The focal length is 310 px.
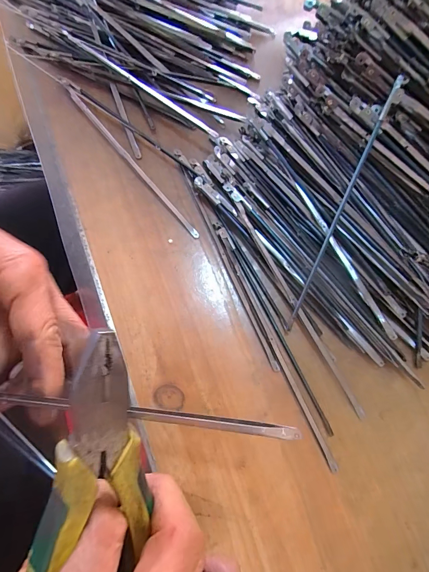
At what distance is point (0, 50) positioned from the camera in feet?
2.082

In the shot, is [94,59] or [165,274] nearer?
[165,274]

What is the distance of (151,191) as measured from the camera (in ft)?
0.815

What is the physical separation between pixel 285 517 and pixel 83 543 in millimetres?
132

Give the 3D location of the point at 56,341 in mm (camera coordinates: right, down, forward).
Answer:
(-85, 30, 165)

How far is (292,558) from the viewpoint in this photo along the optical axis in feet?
0.612

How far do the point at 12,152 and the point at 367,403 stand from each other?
98.5 cm

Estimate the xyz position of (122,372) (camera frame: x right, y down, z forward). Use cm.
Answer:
(-3.9, 3.6, 12.8)

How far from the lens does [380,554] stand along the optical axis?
0.618ft

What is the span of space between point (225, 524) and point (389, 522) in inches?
4.07

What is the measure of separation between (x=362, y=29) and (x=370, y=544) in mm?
311

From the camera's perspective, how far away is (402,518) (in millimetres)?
194

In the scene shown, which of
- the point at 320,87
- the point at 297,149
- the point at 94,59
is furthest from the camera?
the point at 94,59

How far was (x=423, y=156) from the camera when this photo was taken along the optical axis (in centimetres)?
19.6

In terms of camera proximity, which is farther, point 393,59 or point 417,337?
point 417,337

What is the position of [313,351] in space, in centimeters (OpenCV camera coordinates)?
(7.0, 4.7, 21.9)

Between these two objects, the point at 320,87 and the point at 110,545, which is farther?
the point at 320,87

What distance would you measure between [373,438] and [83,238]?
0.251 m

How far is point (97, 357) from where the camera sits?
0.395ft

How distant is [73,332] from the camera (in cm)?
19.4

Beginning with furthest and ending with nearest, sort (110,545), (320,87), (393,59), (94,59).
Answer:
1. (94,59)
2. (320,87)
3. (393,59)
4. (110,545)

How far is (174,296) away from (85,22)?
0.271 metres

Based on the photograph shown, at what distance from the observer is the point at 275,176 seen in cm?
24.5
